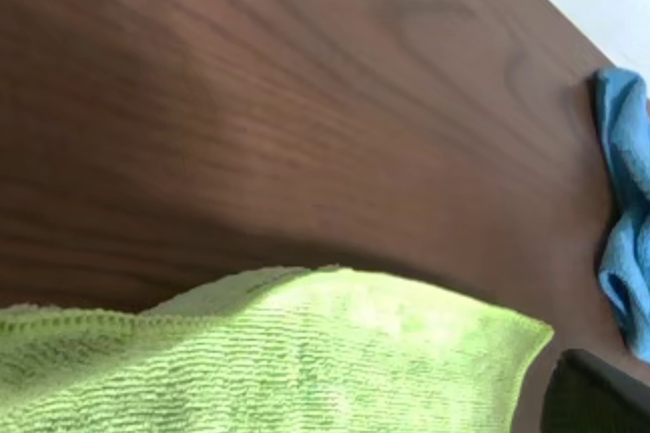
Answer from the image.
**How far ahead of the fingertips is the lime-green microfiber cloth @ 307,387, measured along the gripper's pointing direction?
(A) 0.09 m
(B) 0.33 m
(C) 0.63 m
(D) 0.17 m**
A

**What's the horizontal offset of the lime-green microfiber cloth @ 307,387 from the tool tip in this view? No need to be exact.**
Right 0.02 m.

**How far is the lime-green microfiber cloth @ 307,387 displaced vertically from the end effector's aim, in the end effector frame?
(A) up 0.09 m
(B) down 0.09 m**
B

